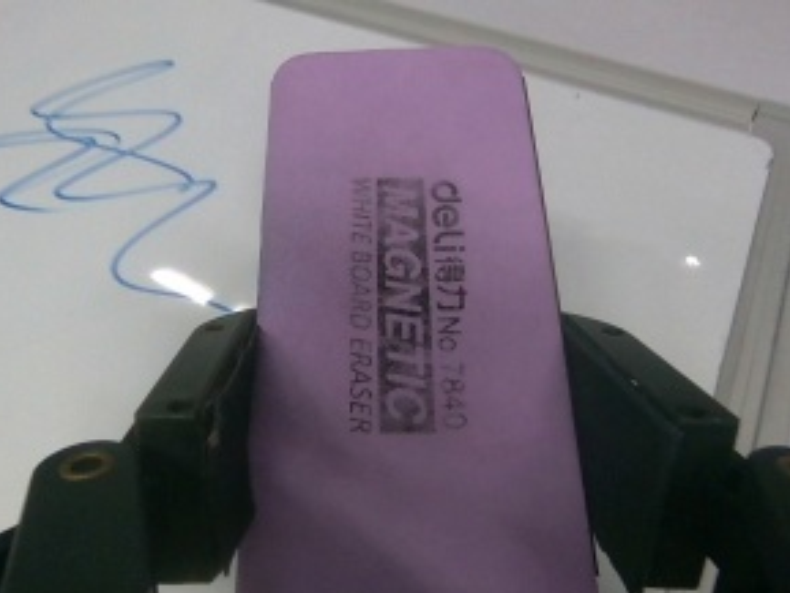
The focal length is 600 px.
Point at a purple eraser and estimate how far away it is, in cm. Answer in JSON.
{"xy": [416, 553], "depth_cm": 8.0}
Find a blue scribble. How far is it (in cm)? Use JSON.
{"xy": [94, 129], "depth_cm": 21.0}
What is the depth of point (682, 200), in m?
0.18
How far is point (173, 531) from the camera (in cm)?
7.2
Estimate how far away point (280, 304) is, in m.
0.09
